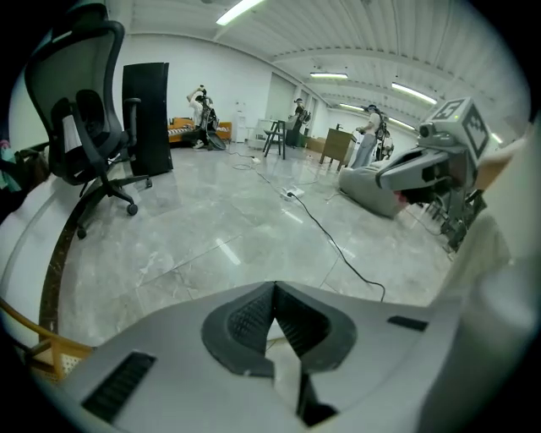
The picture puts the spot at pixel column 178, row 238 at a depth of 495 mm.
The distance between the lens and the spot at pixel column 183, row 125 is 2137 mm.
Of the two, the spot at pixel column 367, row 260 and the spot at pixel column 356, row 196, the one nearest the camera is the spot at pixel column 367, row 260.
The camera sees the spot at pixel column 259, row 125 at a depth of 3846 mm.
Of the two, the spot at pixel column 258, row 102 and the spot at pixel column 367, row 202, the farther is the spot at pixel column 258, row 102.
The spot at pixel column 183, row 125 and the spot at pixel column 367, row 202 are 3685 mm apart.
